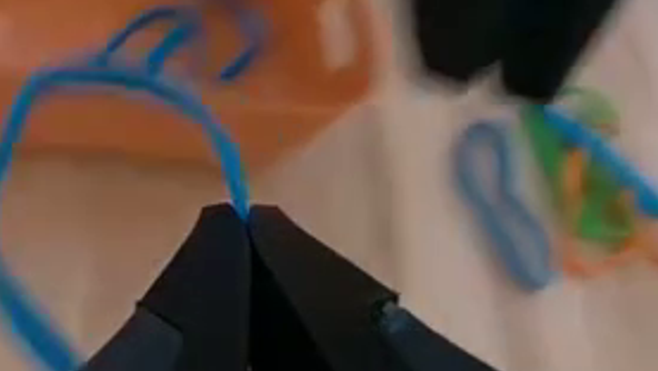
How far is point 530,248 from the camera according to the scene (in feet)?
1.13

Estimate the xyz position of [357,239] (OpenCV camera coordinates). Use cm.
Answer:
(0.9, 2.0, 30.4)

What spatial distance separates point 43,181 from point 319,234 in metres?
0.10

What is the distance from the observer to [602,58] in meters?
0.43

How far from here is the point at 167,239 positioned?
0.26 meters

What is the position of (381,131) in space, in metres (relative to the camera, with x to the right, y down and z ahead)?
(0.020, -0.023, 0.336)

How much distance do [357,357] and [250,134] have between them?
0.617ft

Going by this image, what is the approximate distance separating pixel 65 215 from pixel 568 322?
205 mm

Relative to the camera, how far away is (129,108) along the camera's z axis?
0.746 ft

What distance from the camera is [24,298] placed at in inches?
9.06

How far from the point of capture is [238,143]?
25.9cm

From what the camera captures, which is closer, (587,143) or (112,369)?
(112,369)

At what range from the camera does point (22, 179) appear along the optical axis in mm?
246

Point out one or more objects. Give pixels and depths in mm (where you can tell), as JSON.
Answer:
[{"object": "orange basket", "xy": [143, 20], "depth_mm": 295}, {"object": "blue rubber band", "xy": [27, 172]}]

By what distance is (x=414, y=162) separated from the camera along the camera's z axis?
336 mm

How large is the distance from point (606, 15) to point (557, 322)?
212mm

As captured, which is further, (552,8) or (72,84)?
(72,84)
